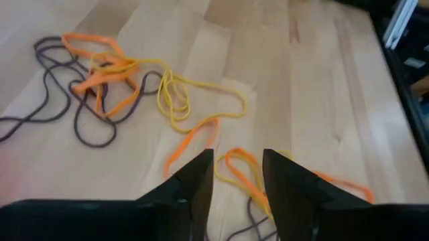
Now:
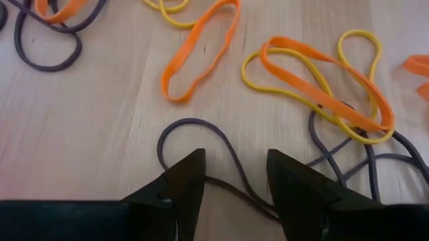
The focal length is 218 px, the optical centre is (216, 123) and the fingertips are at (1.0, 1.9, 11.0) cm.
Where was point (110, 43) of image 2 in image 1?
[135, 134]
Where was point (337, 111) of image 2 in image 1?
[262, 199]
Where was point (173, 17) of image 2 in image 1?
[177, 124]
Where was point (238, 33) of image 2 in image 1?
[215, 142]
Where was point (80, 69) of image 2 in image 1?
[113, 149]
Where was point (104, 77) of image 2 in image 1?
[128, 157]
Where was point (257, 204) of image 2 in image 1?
out of view
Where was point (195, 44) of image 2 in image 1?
[188, 144]
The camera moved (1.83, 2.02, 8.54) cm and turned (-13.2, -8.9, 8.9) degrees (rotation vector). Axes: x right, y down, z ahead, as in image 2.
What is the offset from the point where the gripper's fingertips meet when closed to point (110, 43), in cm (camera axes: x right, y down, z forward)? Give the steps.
Same point in image 1: (135, 134)
Lens distortion: small
With the camera's turn undone = (135, 134) rotated by (13.2, 8.9, -8.9) degrees = (170, 94)
Parallax in x = 170 - 110 = 60 px
Pixels from centre = 170 - 216 = -46 px
Depth = (focal length * move right - pixels from centre * move ahead) / parallax = (218 * 1.83 - (-46) * 8.54) / 60 = (398.94 - (-392.84)) / 60 = 791.78 / 60 = 13.2 cm
Right of the camera = (x - centre x) * depth / focal length = (110 - 216) * 13.2 / 218 = -6.4 cm
Down from the camera = (y - centre y) * depth / focal length = (43 - 123) * 13.2 / 218 = -4.8 cm
Offset = (right, down, depth) - fingertips = (-6.4, -4.8, 13.2) - (1.0, 1.9, 11.0) = (-7.4, -6.7, 2.2) cm
Is that point where the fingertips would close? no
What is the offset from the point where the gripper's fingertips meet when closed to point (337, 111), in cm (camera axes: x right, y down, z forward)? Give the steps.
Same point in image 1: (262, 199)
Lens distortion: small
With the camera's turn undone = (262, 199) rotated by (13.2, 8.9, -8.9) degrees = (303, 138)
Parallax in x = 303 - 337 = -34 px
Pixels from centre = 303 - 216 = 87 px
Depth = (focal length * move right - pixels from centre * move ahead) / parallax = (218 * 1.83 - 87 * 8.54) / (-34) = (398.94 - 742.98) / (-34) = -344.04 / (-34) = 10.1 cm
Right of the camera = (x - centre x) * depth / focal length = (337 - 216) * 10.1 / 218 = 5.6 cm
Down from the camera = (y - centre y) * depth / focal length = (111 - 123) * 10.1 / 218 = -0.6 cm
Offset = (right, down, depth) - fingertips = (5.6, -0.6, 10.1) - (1.0, 1.9, 11.0) = (4.6, -2.5, -0.9) cm
Is that point where the fingertips would close? no
